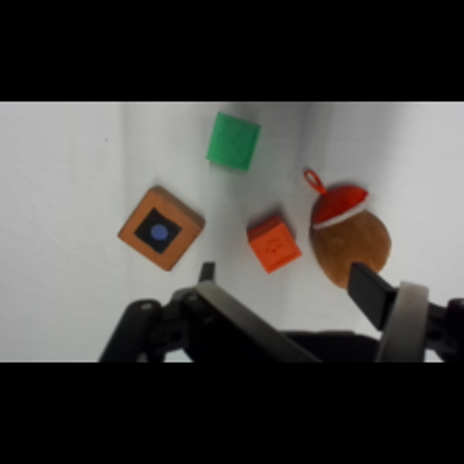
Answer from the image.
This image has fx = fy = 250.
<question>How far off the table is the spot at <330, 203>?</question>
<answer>1.1 in</answer>
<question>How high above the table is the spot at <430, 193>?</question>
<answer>0.0 in</answer>
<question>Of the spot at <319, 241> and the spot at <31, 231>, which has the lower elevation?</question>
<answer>The spot at <31, 231></answer>
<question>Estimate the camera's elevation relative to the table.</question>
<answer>15.0 in</answer>
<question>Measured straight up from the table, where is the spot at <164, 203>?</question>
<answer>1.5 in</answer>
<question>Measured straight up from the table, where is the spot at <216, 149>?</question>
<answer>1.9 in</answer>
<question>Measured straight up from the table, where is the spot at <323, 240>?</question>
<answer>1.9 in</answer>
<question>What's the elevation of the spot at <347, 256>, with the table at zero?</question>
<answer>2.9 in</answer>
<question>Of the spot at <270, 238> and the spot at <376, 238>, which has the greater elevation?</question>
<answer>The spot at <376, 238></answer>
